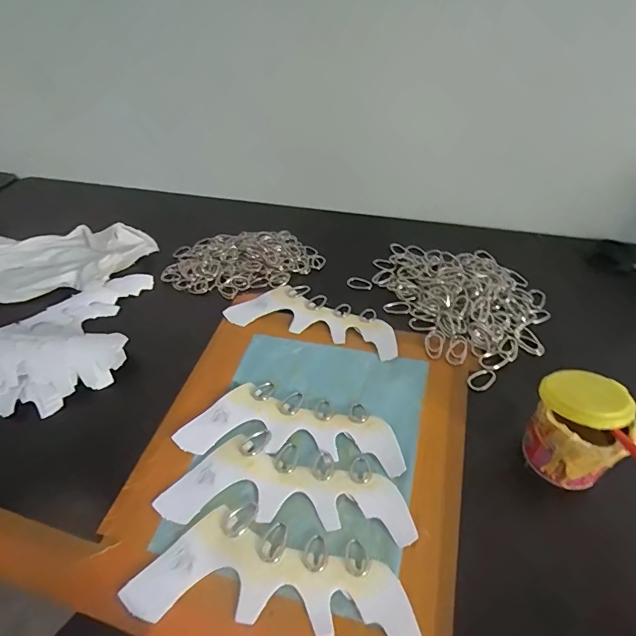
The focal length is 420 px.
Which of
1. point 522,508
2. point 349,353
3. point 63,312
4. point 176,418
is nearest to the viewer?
point 522,508

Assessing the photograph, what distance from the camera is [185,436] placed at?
41.5cm

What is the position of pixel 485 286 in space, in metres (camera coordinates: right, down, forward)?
(0.203, -0.038, 0.506)

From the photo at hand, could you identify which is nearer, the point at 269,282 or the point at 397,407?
the point at 397,407

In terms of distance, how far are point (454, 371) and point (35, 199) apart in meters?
0.826

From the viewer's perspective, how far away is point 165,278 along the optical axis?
1.921 feet

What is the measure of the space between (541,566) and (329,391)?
23.4cm

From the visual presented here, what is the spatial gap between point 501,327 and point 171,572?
1.335 ft

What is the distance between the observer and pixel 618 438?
12.43 inches

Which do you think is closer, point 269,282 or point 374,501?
point 374,501

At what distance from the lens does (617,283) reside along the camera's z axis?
55.4 cm

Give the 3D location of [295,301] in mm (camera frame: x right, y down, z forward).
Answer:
(-29, -21, 546)

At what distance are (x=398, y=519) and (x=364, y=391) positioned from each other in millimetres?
132

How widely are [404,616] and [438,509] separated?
0.085 m

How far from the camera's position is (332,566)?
32.9cm

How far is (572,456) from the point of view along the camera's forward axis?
12.87 inches

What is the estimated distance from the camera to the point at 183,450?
15.95 inches

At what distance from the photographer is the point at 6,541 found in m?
0.353

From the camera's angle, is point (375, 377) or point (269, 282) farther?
point (269, 282)

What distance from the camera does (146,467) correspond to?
39.6 cm

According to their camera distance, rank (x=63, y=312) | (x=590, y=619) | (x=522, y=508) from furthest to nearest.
(x=63, y=312) → (x=522, y=508) → (x=590, y=619)

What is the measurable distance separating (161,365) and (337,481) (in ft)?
0.897

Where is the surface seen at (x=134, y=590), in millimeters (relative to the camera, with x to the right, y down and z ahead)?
(-142, 211, 324)
